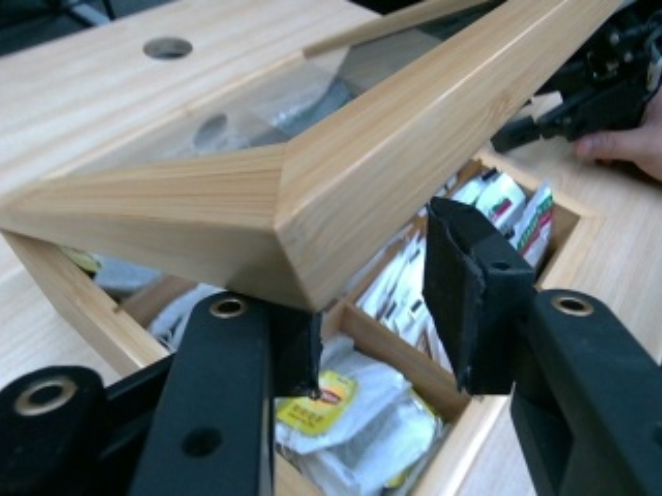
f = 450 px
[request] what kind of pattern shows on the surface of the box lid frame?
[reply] It has a light wood grain running along each piece of the frame.
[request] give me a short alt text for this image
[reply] Gripper at an open wooden tea box
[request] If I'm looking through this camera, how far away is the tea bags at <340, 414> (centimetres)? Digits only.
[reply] 17.7
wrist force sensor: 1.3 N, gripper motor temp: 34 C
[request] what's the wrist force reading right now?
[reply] The wrist force sensor reads 1.3 N.
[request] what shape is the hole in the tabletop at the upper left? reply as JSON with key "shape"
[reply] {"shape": "round"}
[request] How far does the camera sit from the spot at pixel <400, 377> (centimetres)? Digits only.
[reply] 19.2
